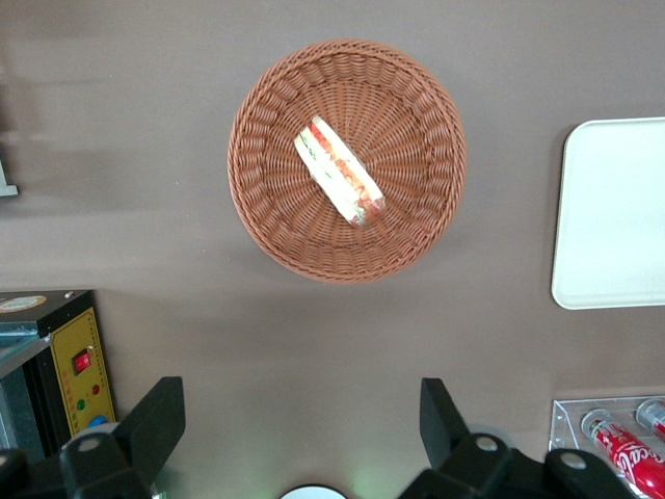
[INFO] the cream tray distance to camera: 562 mm
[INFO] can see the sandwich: 1
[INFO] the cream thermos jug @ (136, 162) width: not in the image
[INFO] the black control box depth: 509 mm
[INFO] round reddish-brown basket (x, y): (281, 209)
